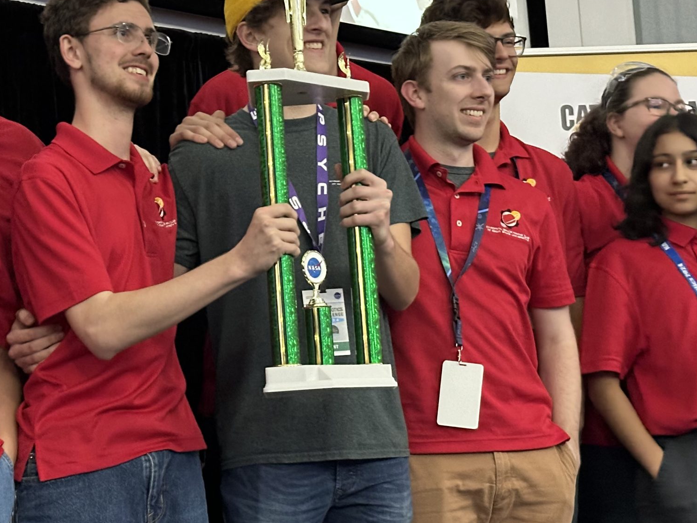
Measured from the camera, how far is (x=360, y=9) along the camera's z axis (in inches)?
188

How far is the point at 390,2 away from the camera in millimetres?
4938

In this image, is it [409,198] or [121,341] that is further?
[409,198]

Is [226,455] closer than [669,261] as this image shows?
Yes

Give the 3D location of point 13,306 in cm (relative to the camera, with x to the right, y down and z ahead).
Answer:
(-70, 9, 240)

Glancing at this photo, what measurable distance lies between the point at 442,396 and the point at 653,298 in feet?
2.62

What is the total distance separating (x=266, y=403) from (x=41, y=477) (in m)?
0.48

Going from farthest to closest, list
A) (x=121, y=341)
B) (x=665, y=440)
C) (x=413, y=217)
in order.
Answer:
(x=665, y=440), (x=413, y=217), (x=121, y=341)

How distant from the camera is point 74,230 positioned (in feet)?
7.33

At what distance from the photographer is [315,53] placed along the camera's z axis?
2.66 metres

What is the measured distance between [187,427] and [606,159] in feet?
5.93

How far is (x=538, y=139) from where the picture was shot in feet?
15.1

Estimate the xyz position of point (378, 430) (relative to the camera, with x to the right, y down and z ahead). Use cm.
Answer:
(6, 34, 237)

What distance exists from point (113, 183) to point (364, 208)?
21.7 inches

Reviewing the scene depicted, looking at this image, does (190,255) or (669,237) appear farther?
(669,237)

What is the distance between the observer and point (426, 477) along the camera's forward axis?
2611 mm

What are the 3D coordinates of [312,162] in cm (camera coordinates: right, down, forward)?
(-8, -21, 247)

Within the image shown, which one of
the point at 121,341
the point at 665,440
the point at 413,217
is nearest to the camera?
the point at 121,341

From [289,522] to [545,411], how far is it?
758mm

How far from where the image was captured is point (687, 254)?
3185 millimetres

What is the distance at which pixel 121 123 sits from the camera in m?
2.47

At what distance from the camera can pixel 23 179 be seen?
2320mm

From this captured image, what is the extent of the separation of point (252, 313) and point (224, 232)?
19cm
